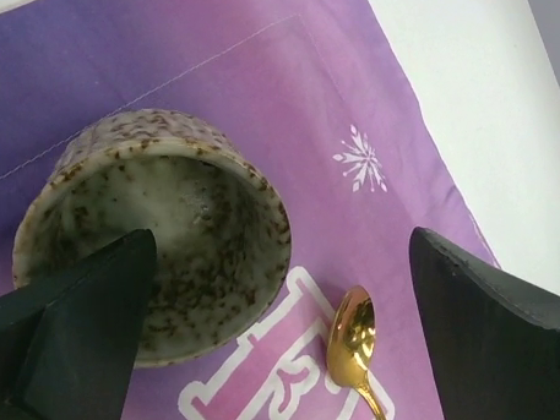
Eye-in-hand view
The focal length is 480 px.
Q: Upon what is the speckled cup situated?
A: The cup is on a purple cloth.
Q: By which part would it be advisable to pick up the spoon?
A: By its handle.
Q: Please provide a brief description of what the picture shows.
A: The picture shows a speckled cup and a gold-coloured spoon on a purple cloth with white designs, with the dark fingers of a gripper at the edges.
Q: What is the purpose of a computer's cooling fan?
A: It moves air to carry heat away from the computer's components.
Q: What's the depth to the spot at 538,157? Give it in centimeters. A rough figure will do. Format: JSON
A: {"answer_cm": 35}
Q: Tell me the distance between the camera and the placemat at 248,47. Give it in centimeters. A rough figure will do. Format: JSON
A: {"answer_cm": 20}
